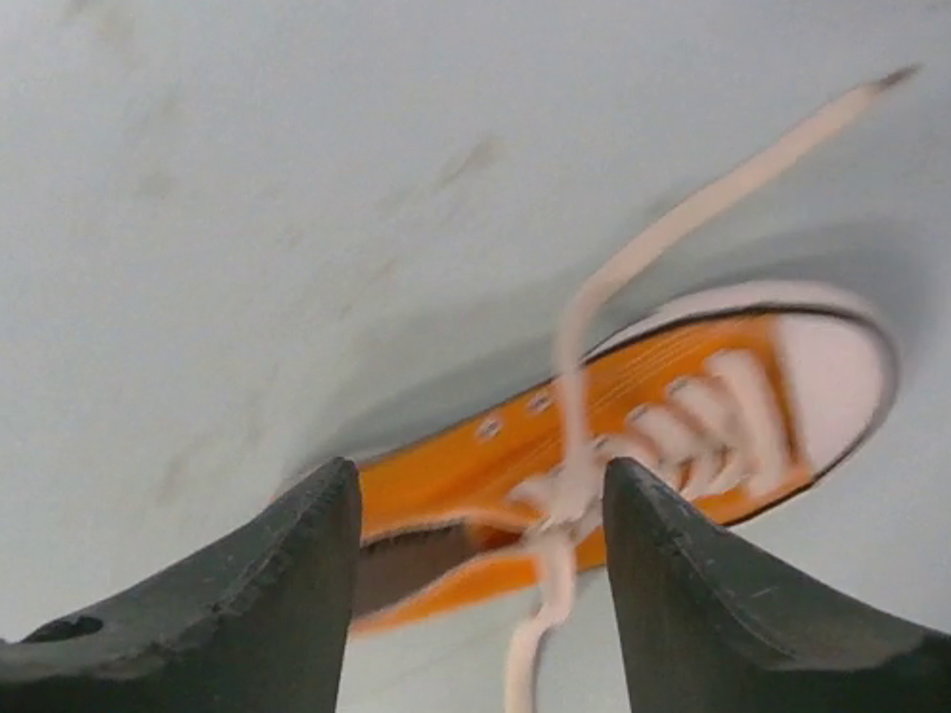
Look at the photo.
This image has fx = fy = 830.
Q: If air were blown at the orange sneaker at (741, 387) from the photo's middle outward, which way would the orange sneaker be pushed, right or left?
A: right
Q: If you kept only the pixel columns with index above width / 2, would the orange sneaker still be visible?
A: yes
